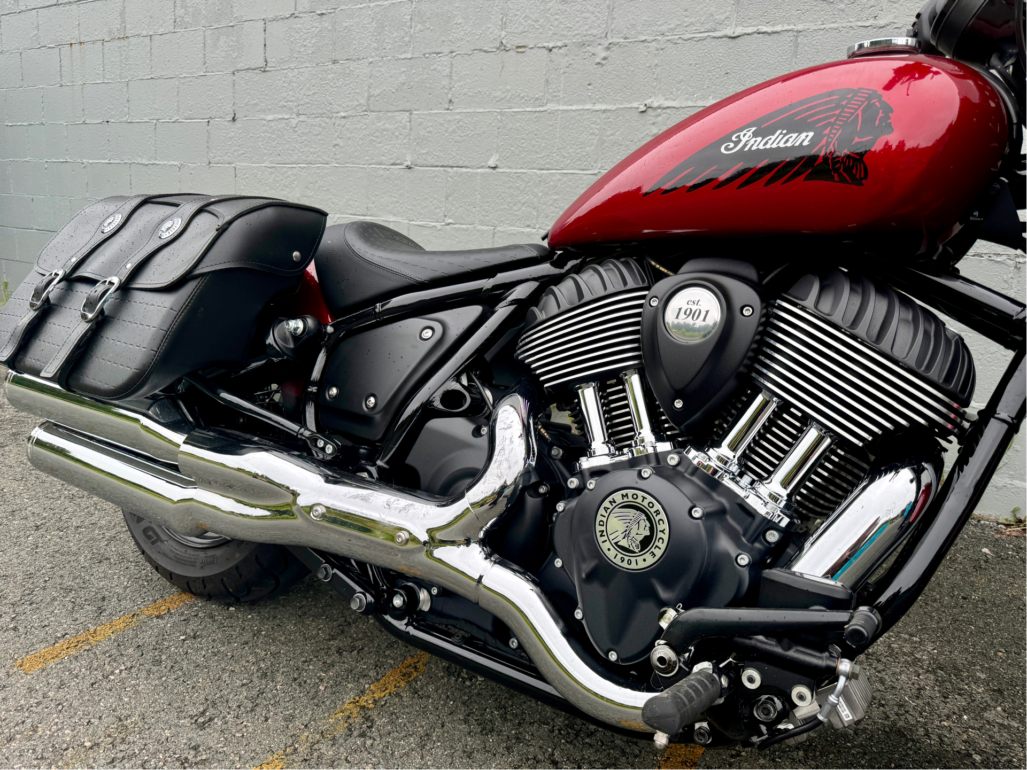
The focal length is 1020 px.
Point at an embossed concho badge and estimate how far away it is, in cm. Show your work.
Position in the image: (632, 530)
Edge pixels: (618, 490), (644, 568)
Size in pixels = √((644 − 618)² + (568 − 490)²) = 82 px
True size ≈ 10.7 cm
Depth = focal length × true size / size in pixels = 1020 × 10.7 / 82 = 133.1 cm
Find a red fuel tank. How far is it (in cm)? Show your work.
Position in the image: (810, 160)
Edge pixels: (558, 219), (1004, 123)
Size in pixels = √((1004 − 558)² + (219 − 123)²) = 456 px
True size ≈ 56.4 cm
Depth = focal length × true size / size in pixels = 1020 × 56.4 / 456 = 126.2 cm
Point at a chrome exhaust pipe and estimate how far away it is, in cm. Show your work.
Position in the image: (331, 518)
Edge pixels: (7, 394), (644, 692)
Size in pixels = √((644 − 7)² + (692 − 394)²) = 703 px
True size ≈ 102.8 cm
Depth = focal length × true size / size in pixels = 1020 × 102.8 / 703 = 149.2 cm
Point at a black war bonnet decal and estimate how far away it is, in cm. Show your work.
Position in the image: (790, 146)
Edge pixels: (644, 193), (890, 117)
Size in pixels = √((890 − 644)² + (193 − 117)²) = 257 px
True size ≈ 32.0 cm
Depth = focal length × true size / size in pixels = 1020 × 32.0 / 257 = 127.0 cm
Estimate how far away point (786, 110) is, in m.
1.285
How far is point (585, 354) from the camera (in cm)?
141.2
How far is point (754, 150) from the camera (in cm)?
128.9
